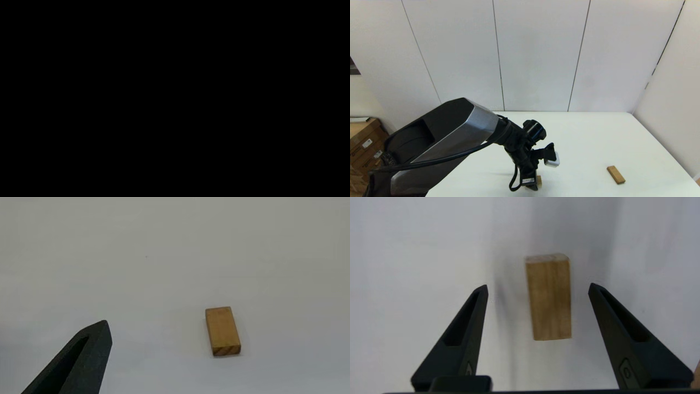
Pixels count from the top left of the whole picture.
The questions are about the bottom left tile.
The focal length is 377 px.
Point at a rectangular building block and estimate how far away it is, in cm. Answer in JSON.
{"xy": [223, 330], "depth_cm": 39.9}
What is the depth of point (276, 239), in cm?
55.4
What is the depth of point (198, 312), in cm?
44.2
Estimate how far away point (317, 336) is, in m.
0.42
